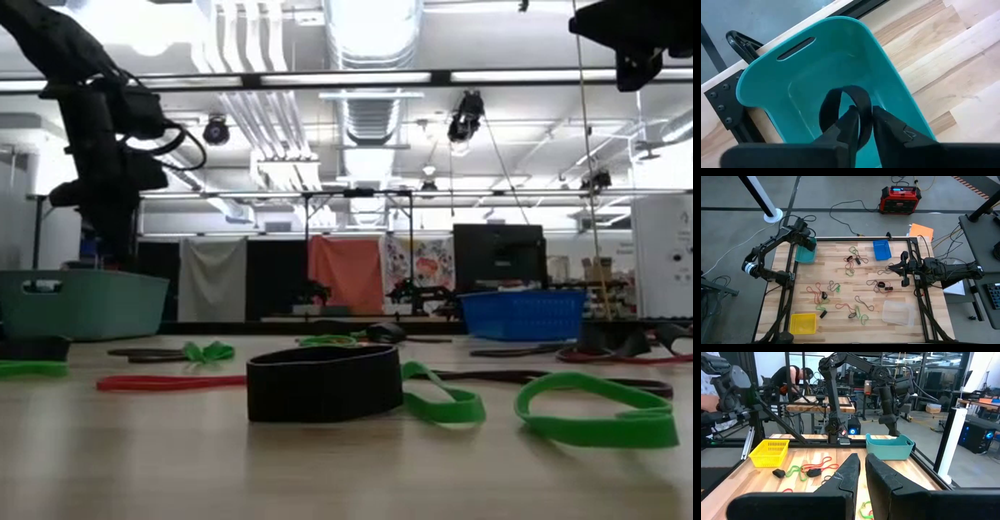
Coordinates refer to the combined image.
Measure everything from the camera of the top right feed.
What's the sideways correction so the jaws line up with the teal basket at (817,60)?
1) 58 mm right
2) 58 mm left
2)

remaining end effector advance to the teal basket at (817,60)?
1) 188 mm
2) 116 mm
2)

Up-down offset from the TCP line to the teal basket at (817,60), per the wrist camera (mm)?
15 mm up

